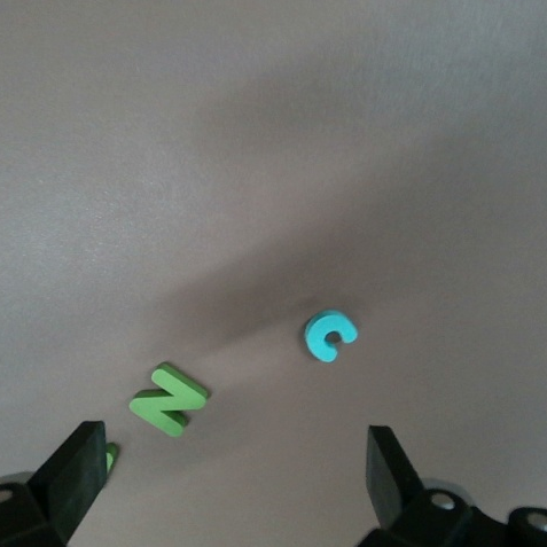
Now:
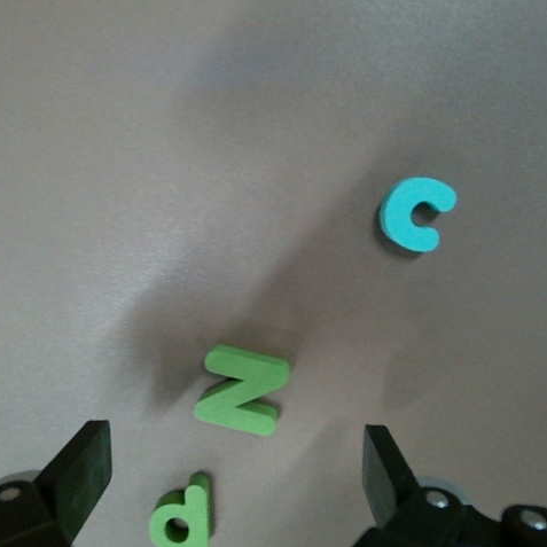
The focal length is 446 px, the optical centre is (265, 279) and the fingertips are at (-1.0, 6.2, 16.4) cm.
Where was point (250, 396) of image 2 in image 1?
[173, 407]
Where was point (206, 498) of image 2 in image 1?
[111, 463]
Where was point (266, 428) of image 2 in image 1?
[175, 431]
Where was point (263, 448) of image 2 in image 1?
[165, 443]
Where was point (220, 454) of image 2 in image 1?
[133, 437]
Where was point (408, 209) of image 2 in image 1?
[324, 333]
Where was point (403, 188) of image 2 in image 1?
[323, 319]
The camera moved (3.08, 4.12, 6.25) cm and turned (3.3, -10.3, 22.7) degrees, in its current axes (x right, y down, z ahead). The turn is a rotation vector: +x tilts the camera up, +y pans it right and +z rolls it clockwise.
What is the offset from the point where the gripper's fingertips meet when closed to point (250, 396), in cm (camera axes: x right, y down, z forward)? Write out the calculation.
Same point in image 1: (173, 407)
Lens distortion: small
With the camera's turn undone = (173, 407) rotated by (-3.3, 10.3, -22.7) degrees = (313, 444)
Parallax in x = 313 - 250 = 63 px
Pixels from centre = 313 - 265 = 48 px
Depth = (focal length * move right - pixels from centre * move ahead) / parallax = (446 * 3.08 - 48 * 6.25) / 63 = (1373.68 - 300) / 63 = 1073.68 / 63 = 17.0 cm
Right of the camera = (x - centre x) * depth / focal length = (250 - 265) * 17.0 / 446 = -0.6 cm
Down from the camera = (y - centre y) * depth / focal length = (396 - 279) * 17.0 / 446 = 4.5 cm
From the fingertips = (right, down, depth) - fingertips = (-0.6, 4.5, 17.0) - (-1.0, 6.2, 16.4) = (0.4, -1.7, 0.6) cm
Is that point where the fingertips would close? maybe
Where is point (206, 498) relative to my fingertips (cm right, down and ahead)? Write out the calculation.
Same point in image 1: (111, 463)
Lens distortion: small
With the camera's turn undone = (111, 463) rotated by (-3.3, 10.3, -22.7) degrees = (278, 517)
Parallax in x = 278 - 206 = 72 px
Pixels from centre = 278 - 265 = 13 px
Depth = (focal length * move right - pixels from centre * move ahead) / parallax = (446 * 3.08 - 13 * 6.25) / 72 = (1373.68 - 81.25) / 72 = 1292.43 / 72 = 18.0 cm
Right of the camera = (x - centre x) * depth / focal length = (206 - 265) * 18.0 / 446 = -2.4 cm
Down from the camera = (y - centre y) * depth / focal length = (498 - 279) * 18.0 / 446 = 8.8 cm
From the fingertips = (right, down, depth) - fingertips = (-2.4, 8.8, 18.0) - (-1.0, 6.2, 16.4) = (-1.4, 2.6, 1.6) cm
Is that point where the fingertips would close? no
